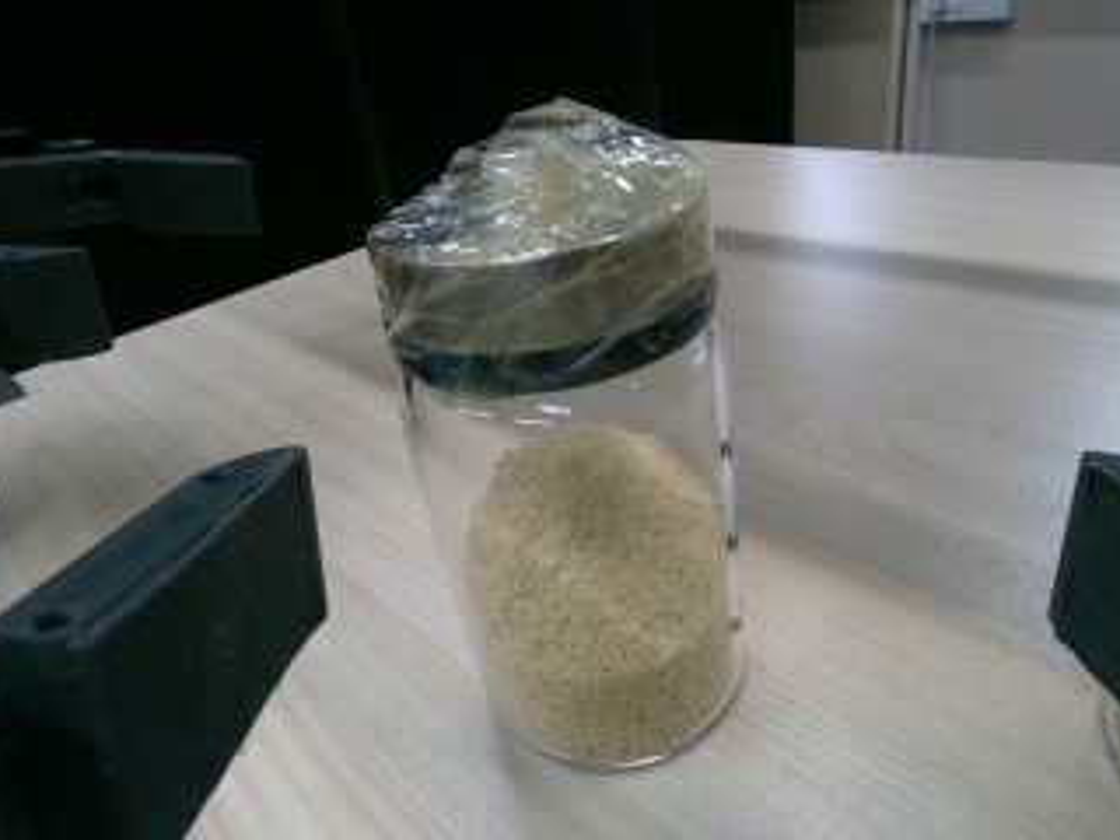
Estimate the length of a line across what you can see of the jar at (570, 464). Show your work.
Actual size ≈ 12.2 cm
Edge pixels: (523, 114), (610, 763)
Size in pixels = √((610 − 523)² + (763 − 114)²) = 655 px
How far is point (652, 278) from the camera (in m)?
0.108
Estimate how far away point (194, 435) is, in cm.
30.1
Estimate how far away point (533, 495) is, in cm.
12.0
